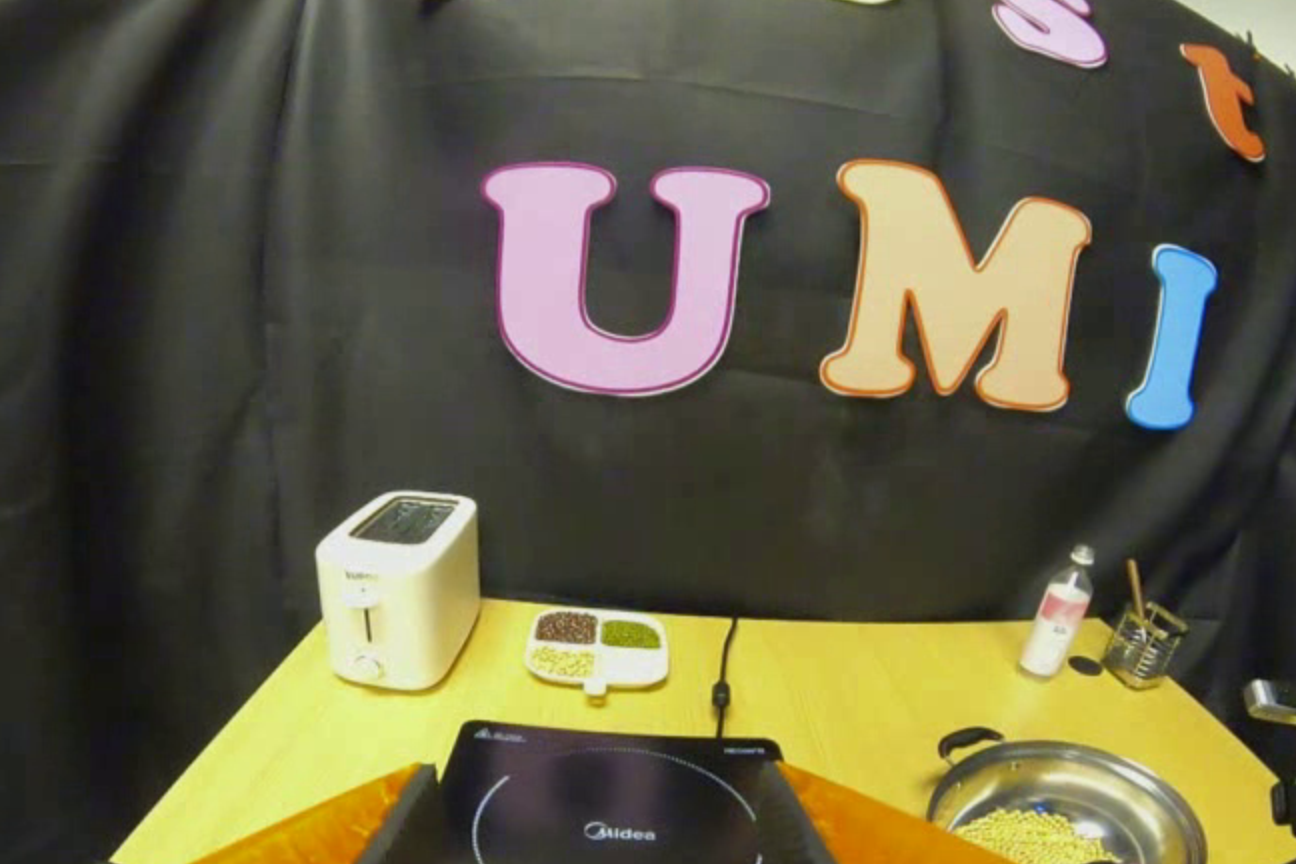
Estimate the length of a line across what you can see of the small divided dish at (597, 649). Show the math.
Physical size ≈ 15.6 cm
Opposite edges: (525, 653), (669, 653)
Size in the image = 669 − 525 = 144 px
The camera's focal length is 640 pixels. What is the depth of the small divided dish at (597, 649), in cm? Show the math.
Distance = focal length × physical size ÷ size in the image = 640 × 15.6 ÷ 144 = 69.3 cm
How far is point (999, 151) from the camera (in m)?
0.539
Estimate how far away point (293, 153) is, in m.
0.608
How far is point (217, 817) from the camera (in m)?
0.372
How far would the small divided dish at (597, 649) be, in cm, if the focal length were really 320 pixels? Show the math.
Distance = focal length × physical size ÷ size in the image = 320 × 15.6 ÷ 144 = 34.7 cm
